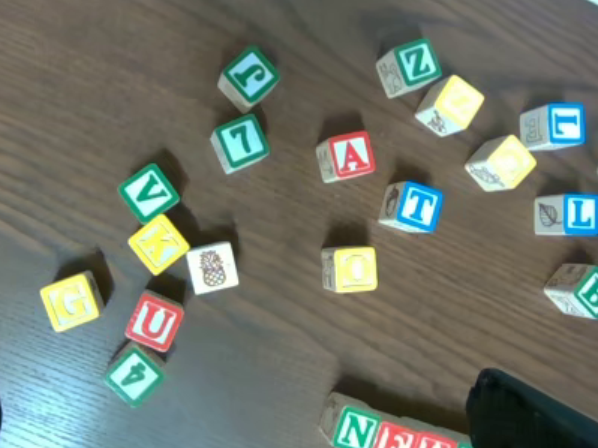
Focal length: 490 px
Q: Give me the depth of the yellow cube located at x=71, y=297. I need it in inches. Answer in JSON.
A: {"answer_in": 12.3}
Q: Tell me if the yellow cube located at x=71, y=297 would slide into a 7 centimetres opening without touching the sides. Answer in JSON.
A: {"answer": true}
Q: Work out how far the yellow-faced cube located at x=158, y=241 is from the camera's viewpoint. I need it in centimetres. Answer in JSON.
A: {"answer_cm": 32.0}
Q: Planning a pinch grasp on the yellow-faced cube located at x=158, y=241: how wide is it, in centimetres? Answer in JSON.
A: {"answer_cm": 2.9}
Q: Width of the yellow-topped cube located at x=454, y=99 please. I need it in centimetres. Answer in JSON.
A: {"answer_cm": 3.7}
